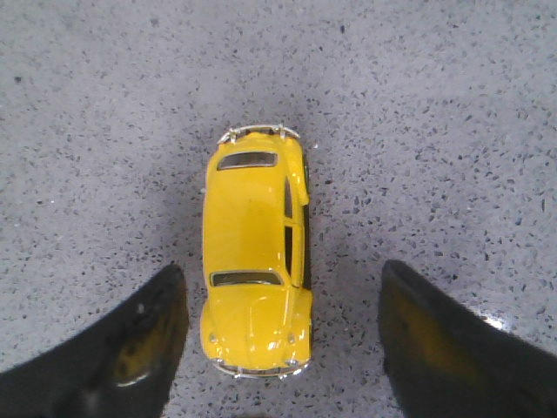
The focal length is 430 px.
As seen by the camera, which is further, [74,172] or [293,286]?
[74,172]

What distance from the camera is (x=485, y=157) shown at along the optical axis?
19.8 centimetres

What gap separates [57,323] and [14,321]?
0.025m

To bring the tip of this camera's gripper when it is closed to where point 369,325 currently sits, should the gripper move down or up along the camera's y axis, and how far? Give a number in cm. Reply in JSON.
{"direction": "down", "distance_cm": 2.6}

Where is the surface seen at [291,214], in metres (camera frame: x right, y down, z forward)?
(0.005, 0.010, 0.179)

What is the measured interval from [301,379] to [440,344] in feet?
0.410

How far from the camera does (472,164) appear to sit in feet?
0.650

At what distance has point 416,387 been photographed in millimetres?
89

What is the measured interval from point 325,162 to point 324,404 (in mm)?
108

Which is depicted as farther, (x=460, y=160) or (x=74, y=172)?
(x=74, y=172)

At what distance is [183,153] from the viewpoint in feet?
0.735

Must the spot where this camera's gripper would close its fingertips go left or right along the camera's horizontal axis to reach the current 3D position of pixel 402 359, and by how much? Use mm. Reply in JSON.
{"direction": "right", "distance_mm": 28}

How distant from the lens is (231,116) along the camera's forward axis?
0.735ft

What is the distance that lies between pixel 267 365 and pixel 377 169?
0.101 metres

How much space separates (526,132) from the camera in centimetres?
19.6

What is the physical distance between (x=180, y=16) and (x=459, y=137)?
164mm

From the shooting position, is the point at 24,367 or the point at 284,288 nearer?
the point at 24,367

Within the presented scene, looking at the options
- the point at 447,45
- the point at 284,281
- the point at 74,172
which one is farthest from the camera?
the point at 74,172

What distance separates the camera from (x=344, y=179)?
0.207m

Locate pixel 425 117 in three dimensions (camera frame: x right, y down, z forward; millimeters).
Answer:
(70, -35, 207)

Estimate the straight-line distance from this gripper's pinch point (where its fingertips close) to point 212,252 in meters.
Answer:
0.058

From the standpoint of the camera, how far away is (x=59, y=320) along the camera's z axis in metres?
0.215

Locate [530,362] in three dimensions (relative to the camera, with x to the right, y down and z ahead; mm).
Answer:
(38, 26, 65)

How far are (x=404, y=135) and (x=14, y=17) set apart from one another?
0.243m

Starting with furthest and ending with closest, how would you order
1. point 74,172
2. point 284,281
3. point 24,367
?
point 74,172, point 284,281, point 24,367

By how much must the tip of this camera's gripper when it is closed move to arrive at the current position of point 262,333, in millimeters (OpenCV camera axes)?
(-6, 22, 51)

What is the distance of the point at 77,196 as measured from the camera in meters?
0.230
